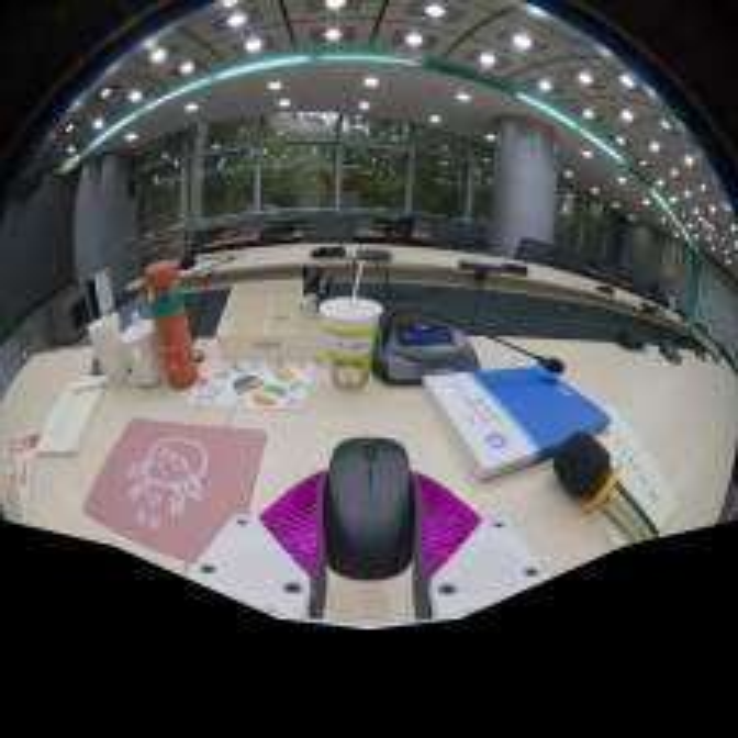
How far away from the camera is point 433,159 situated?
4.178 metres

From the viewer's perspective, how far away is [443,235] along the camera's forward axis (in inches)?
114.47

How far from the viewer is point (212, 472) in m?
0.299

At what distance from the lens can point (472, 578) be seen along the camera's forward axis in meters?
0.065

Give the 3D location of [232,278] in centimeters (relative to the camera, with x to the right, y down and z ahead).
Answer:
(-76.4, -50.0, 142.5)

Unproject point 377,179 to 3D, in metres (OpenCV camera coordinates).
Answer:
(0.137, -3.312, 4.286)

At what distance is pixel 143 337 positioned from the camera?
1.266 feet

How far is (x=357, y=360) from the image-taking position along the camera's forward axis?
42.8 centimetres

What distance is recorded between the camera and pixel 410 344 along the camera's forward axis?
527 millimetres

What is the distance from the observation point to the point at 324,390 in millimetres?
467

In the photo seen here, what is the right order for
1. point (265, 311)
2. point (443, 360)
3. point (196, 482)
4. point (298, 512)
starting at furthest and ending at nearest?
point (265, 311)
point (443, 360)
point (196, 482)
point (298, 512)

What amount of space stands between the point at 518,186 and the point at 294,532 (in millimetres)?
4249

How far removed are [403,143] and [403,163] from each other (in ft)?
1.370

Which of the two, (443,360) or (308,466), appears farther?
(443,360)

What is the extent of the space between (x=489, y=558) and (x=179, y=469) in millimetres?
362

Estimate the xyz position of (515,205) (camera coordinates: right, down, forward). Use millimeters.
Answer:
(1964, -2179, 3047)

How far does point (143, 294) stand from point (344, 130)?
4424mm

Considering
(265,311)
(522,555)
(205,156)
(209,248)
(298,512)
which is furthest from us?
(205,156)

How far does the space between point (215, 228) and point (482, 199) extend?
16.116 ft

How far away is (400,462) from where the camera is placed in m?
0.144

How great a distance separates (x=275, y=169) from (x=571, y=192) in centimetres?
621.4

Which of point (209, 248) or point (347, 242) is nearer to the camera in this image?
point (347, 242)
